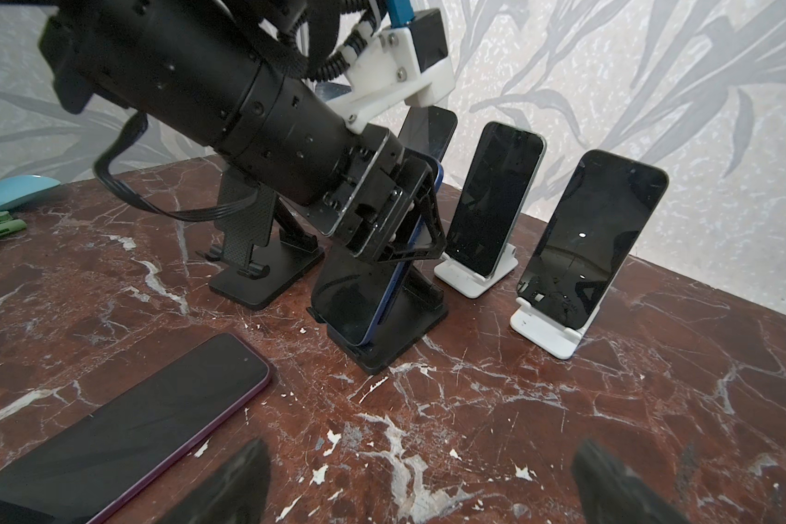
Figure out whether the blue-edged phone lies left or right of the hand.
Measured against the claw, the blue-edged phone lies left.
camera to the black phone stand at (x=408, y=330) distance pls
The camera sees the black phone stand at a depth of 12.2in.
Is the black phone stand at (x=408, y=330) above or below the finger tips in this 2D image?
In the 2D image, the black phone stand at (x=408, y=330) is above the finger tips.
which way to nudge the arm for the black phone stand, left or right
Relative to my fingers, the black phone stand is on my left.
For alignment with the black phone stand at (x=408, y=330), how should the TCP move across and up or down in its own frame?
To line the gripper up with the black phone stand at (x=408, y=330) in its own frame, it should move 0.5in to the left and 3.8in down.
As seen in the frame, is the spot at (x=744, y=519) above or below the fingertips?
The spot at (x=744, y=519) appears below the fingertips in the frame.
